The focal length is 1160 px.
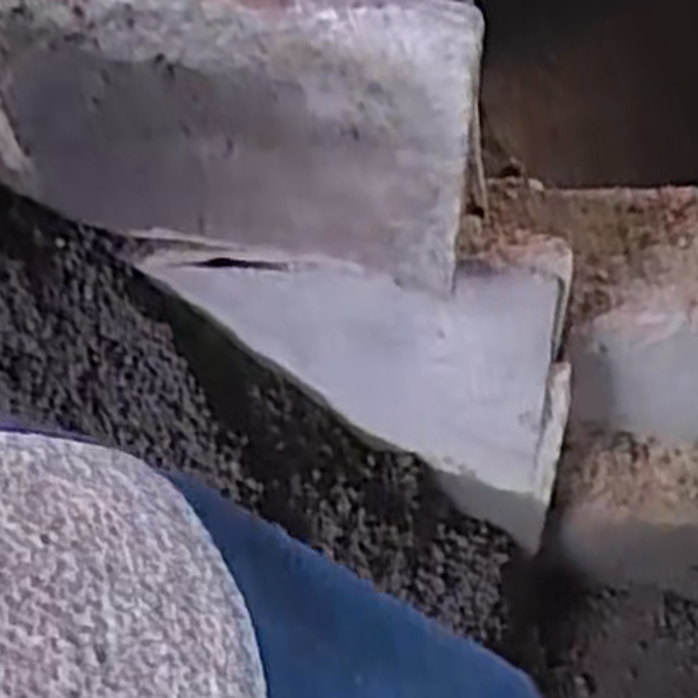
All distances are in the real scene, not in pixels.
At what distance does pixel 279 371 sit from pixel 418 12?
45.5cm

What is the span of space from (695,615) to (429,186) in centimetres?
74.8

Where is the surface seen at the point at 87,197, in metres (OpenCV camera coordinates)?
(-0.208, -0.120, 0.944)

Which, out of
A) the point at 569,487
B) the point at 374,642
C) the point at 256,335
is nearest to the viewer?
the point at 374,642

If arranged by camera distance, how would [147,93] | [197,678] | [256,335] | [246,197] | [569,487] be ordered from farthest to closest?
[569,487] > [256,335] > [246,197] > [147,93] > [197,678]

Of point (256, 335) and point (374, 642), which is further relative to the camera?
point (256, 335)

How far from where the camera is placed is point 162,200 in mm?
941

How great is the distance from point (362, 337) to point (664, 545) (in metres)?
0.49

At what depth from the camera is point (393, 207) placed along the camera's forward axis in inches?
35.53

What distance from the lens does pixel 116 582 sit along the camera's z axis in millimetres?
206

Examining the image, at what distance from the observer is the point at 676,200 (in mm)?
1185

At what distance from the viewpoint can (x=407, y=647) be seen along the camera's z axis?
1.008 ft

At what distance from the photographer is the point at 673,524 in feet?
4.21

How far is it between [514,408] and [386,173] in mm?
345

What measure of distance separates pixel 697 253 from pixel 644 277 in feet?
0.20

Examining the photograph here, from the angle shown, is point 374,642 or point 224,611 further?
point 374,642

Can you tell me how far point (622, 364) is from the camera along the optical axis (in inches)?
46.76

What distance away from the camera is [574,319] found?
3.776ft

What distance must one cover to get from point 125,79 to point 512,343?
42.2 cm

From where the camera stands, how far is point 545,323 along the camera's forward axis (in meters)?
1.04

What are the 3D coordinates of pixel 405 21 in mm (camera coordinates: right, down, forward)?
(35, -199, 727)

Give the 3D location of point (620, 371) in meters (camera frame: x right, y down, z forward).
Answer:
(0.281, 0.023, 1.195)
